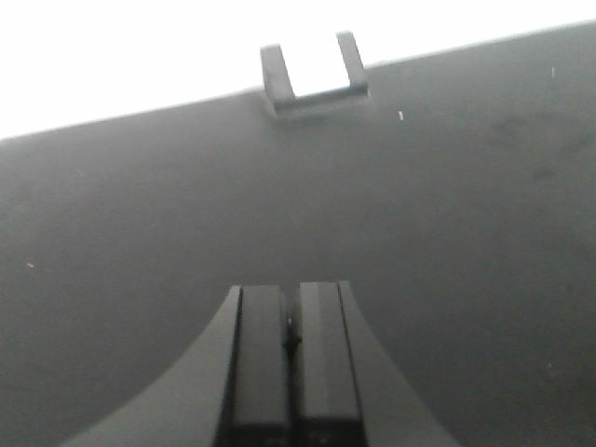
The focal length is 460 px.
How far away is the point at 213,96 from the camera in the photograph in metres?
0.749

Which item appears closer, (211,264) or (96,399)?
(96,399)

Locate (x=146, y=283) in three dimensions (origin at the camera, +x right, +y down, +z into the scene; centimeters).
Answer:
(-15.0, 8.5, 48.9)

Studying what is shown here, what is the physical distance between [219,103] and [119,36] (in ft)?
0.575

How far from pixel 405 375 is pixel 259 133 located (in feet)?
1.334

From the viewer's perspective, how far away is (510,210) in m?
0.525

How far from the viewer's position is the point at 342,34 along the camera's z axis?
72.9 centimetres

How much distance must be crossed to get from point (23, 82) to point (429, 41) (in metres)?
0.637

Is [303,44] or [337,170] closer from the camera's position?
[337,170]

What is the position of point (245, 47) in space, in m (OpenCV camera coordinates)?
(-0.064, -0.241, 0.706)

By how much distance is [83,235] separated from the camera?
553mm

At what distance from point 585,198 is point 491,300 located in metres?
0.201

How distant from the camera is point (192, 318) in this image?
0.453m

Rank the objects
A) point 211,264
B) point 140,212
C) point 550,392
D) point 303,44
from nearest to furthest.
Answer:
point 550,392 < point 211,264 < point 140,212 < point 303,44

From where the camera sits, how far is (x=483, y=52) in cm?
80.9

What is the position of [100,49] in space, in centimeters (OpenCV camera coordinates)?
(-26.8, -22.1, 66.1)

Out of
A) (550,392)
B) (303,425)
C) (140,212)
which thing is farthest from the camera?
(140,212)

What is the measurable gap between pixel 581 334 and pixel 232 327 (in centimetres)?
42.0

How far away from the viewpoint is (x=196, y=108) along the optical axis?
0.747m

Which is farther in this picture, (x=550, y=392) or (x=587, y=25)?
(x=587, y=25)

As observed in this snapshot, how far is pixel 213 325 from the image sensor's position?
0.100m

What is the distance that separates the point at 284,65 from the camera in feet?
2.301

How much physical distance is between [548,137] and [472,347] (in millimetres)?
357
